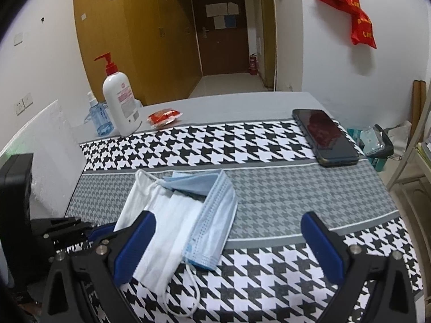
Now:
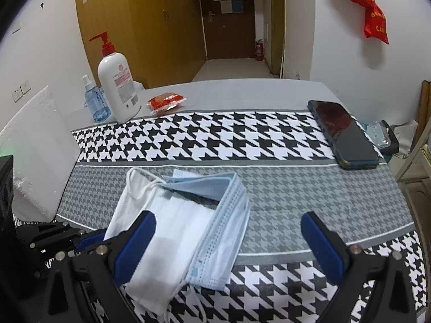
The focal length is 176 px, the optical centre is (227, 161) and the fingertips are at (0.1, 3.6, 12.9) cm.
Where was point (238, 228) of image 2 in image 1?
[227, 215]
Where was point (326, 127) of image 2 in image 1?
[308, 132]
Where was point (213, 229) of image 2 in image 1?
[204, 214]
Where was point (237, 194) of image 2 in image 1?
[224, 186]
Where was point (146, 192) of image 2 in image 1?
[150, 190]
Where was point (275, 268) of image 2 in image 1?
[261, 251]
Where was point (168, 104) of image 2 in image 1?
[166, 118]
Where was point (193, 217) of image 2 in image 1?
[190, 210]
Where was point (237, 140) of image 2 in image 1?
[227, 147]
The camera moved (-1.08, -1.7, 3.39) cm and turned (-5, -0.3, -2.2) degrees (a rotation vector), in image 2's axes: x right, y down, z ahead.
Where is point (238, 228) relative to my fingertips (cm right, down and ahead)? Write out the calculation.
In image 1: (227, 215)
Lens distortion: small
With the camera's turn undone = (227, 215) rotated by (5, 0.3, 2.2) degrees = (226, 199)
Shift in y = 199 − 228 = -29 px
Pixels from centre = 199 − 161 = 38 px
Depth = (focal length × move down − pixels from centre × move ahead) / shift = (176 × (-1.7) − 38 × 3.39) / (-29) = (-299.2 − 128.82) / (-29) = -428.02 / (-29) = 14.8 cm
Right of the camera ≈ 1.0 cm
Down from the camera ≈ 5.9 cm
Offset = (right, down, depth) − fingertips = (1.0, 5.9, 14.8) − (0.1, 3.6, 12.9) = (0.9, 2.3, 1.9) cm
Would the fingertips close on that exact spot? no
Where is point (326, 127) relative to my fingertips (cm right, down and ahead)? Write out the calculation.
In image 1: (308, 132)
Lens distortion: too large to triangulate
Depth by eye ≈ 23.6 cm
Right of the camera ≈ 15.1 cm
Down from the camera ≈ -5.3 cm
Offset = (right, down, depth) − fingertips = (15.1, -5.3, 23.6) − (0.1, 3.6, 12.9) = (15.0, -8.9, 10.7) cm
Would the fingertips close on that exact spot? no
